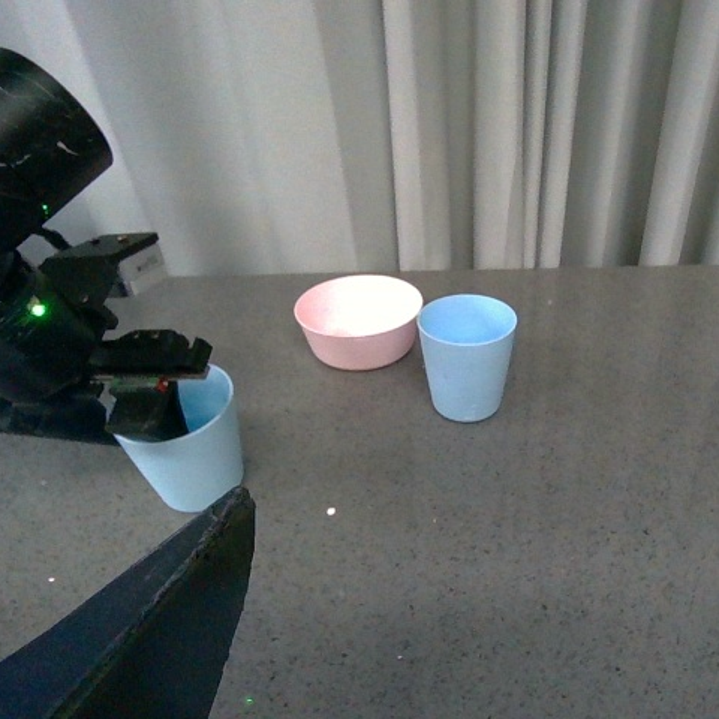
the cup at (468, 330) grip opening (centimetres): 6.5
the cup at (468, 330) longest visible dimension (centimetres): 10.4
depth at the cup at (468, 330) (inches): 19.7
